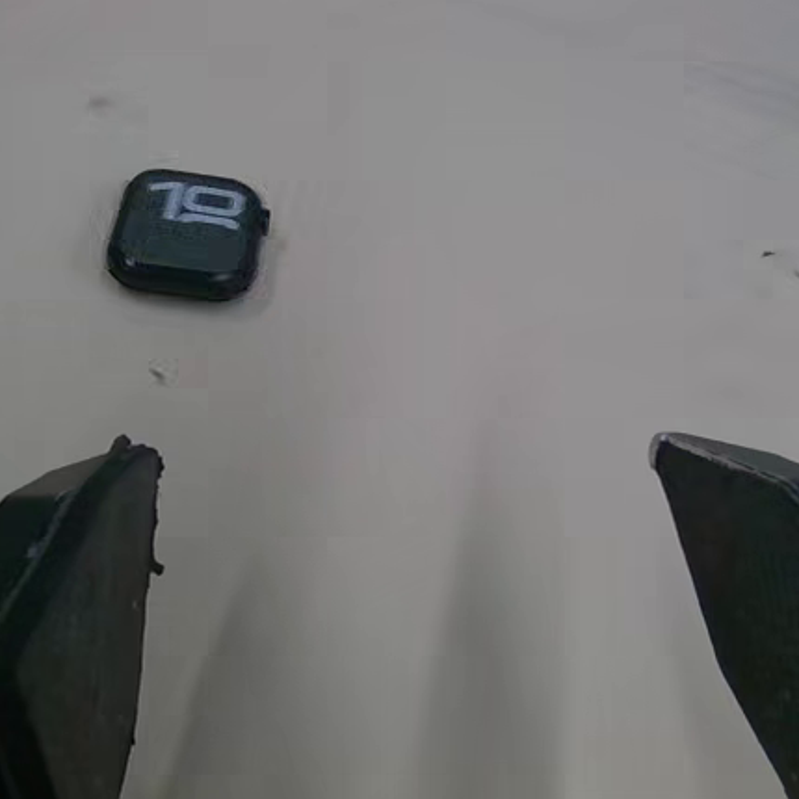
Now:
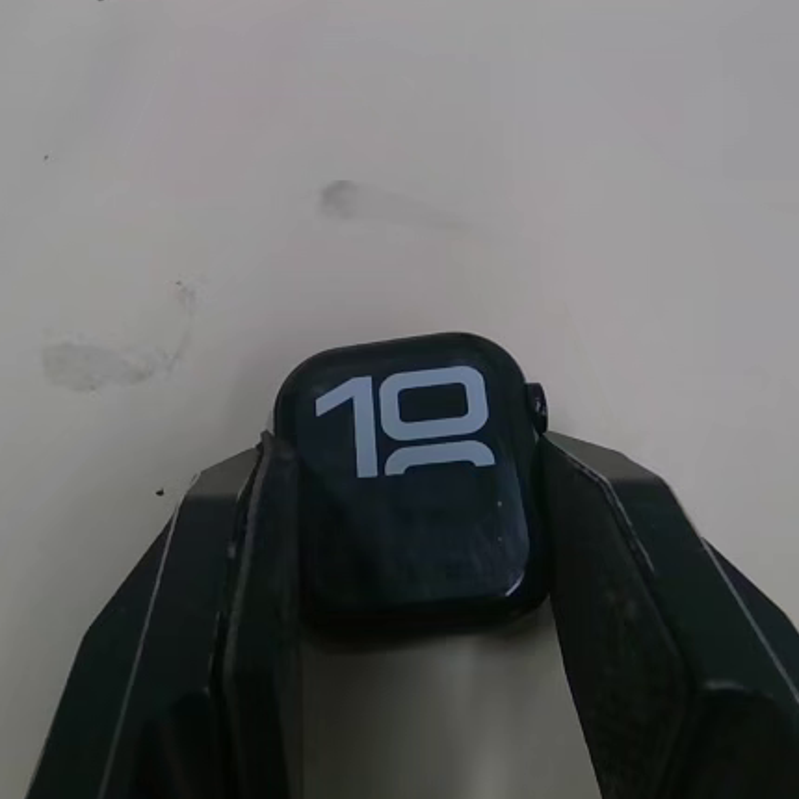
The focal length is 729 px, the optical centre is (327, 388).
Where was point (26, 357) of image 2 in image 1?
out of view
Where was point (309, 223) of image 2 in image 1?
[34, 100]
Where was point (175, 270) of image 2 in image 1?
out of view
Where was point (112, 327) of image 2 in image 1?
out of view
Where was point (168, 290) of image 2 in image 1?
out of view
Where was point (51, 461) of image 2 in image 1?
out of view
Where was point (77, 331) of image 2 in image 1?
out of view
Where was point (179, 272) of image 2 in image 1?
out of view
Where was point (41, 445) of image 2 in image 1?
out of view
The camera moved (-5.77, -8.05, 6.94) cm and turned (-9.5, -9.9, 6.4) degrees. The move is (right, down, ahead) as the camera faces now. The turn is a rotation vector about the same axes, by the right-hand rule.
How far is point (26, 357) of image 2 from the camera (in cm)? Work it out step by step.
Match in image 1: out of view, so can't triangulate
Depth ~ 12.7 cm
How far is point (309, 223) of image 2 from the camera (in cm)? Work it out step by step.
Match in image 1: (34, 100)
Lens distortion: small
Without the rotation = (34, 100) rotated by (9.5, 9.9, -6.4) degrees = (118, 1)
Parallax in y = 1 - 223 = -222 px
Pixels from centre = 1 - 388 = -387 px
Depth = (focal length * move down - pixels from centre * move ahead) / parallax = (729 * (-8.05) - (-387) * 6.94) / (-222) = (-5868.45 - (-2685.78)) / (-222) = -3182.67 / (-222) = 14.3 cm
